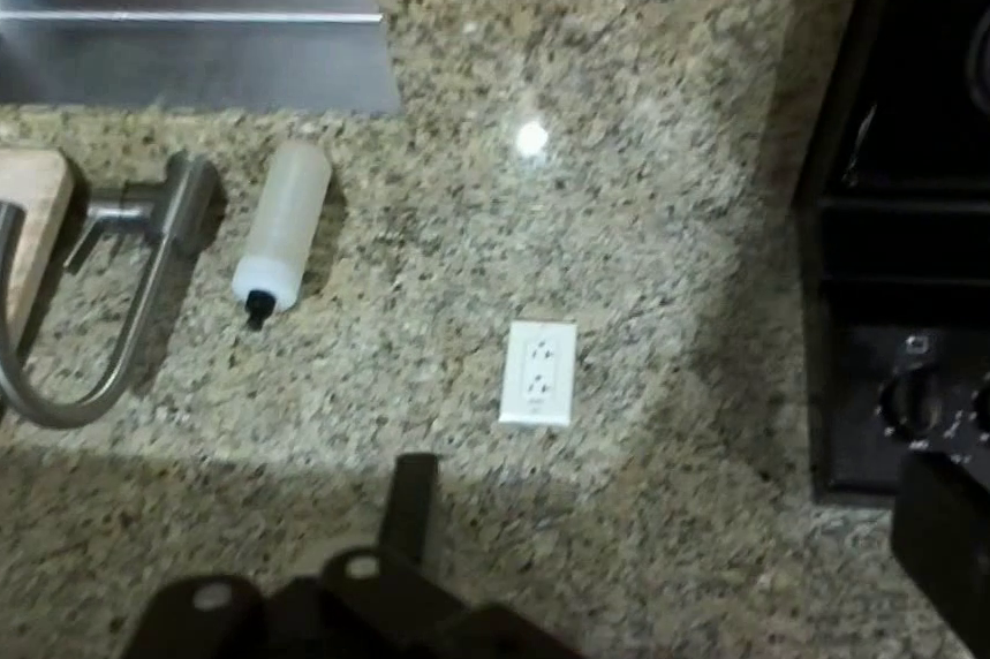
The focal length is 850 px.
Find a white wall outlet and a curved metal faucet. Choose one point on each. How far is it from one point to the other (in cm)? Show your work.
White wall outlet: at (541, 340), depth ≈ 85.1 cm
Curved metal faucet: at (163, 211), depth ≈ 88.9 cm
Offset in the image plane ≈ 42.0 cm
Depth offset = 88.9 - 85.1 = 3.8 cm
Straight-line distance = sqrt(offset in the image plane^2 + depth offset^2) = sqrt(42.0^2 + 3.8^2) = 42.2 cm
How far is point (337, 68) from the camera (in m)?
0.868
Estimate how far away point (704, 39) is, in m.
0.763
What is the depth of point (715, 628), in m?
0.717
